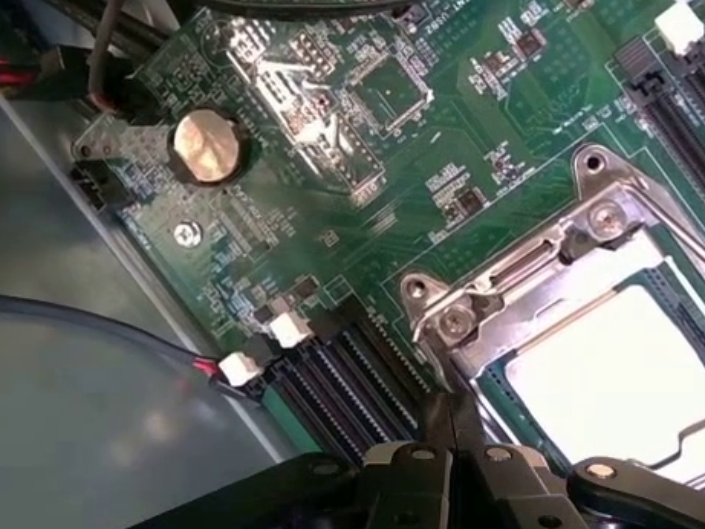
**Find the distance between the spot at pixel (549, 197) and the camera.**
14.9 centimetres.

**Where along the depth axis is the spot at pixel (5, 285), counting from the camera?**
14.9 centimetres.

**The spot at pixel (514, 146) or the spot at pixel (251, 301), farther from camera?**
The spot at pixel (251, 301).

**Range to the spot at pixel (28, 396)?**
13.7 centimetres.

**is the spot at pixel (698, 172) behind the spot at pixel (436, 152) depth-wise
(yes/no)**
No.

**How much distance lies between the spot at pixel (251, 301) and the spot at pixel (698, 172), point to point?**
12.5 centimetres.

